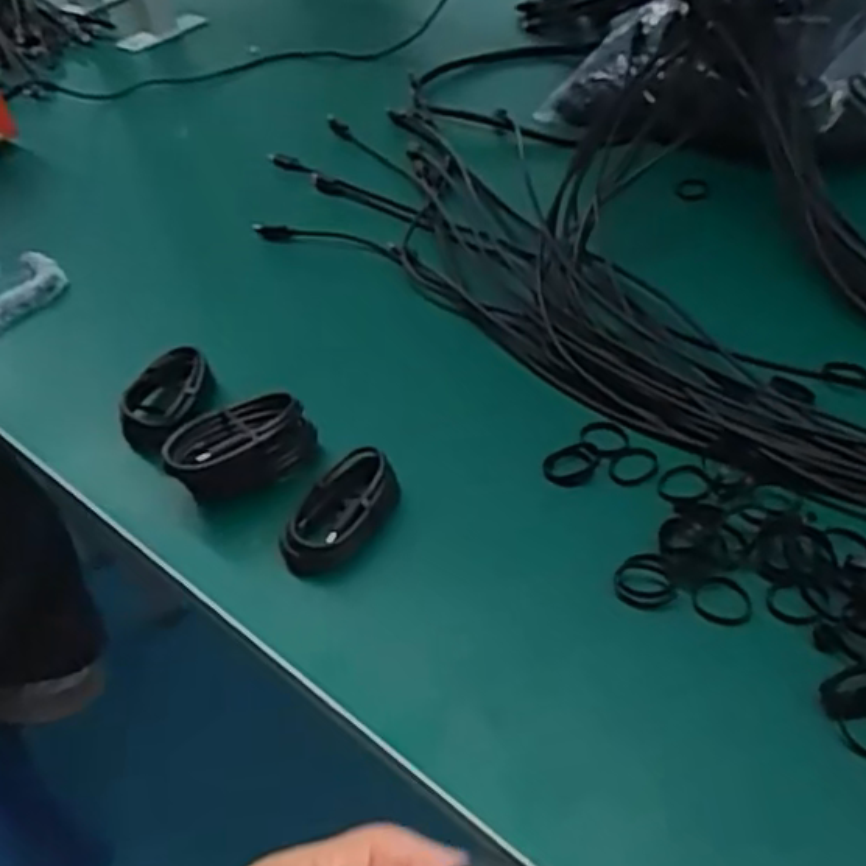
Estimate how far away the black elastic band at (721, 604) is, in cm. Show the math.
Edges: (691, 602), (751, 602)
Real span ≈ 2.8 cm
Span in the image = 751 - 691 = 60 px
Focal length ≈ 930 px
Depth = focal length · real span / span in the image = 930 · 2.8 / 60 = 43.4 cm
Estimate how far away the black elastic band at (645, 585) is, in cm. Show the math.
Edges: (613, 585), (676, 586)
Real span ≈ 3.0 cm
Span in the image = √((676 - 613)² + (586 - 585)²) = 63 px
Depth = focal length · real span / span in the image = 930 · 3.0 / 63 = 44.3 cm
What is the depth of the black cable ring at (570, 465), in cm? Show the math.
Edges: (541, 463), (600, 463)
Real span ≈ 3.2 cm
Span in the image = 600 - 541 = 59 px
Depth = focal length · real span / span in the image = 930 · 3.2 / 59 = 50.4 cm
